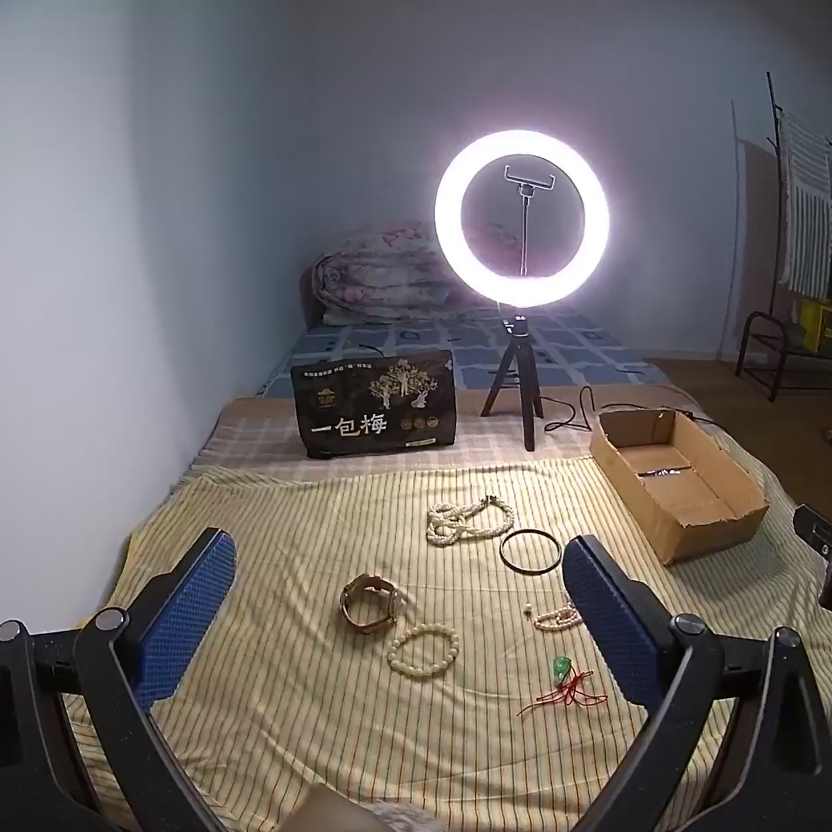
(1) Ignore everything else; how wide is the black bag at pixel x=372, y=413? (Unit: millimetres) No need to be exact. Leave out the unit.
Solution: 146
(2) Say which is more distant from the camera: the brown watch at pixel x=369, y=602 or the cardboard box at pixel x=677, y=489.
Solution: cardboard box
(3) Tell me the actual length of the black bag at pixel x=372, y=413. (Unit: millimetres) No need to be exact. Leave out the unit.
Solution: 238
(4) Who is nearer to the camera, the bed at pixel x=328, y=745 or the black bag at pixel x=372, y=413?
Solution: bed
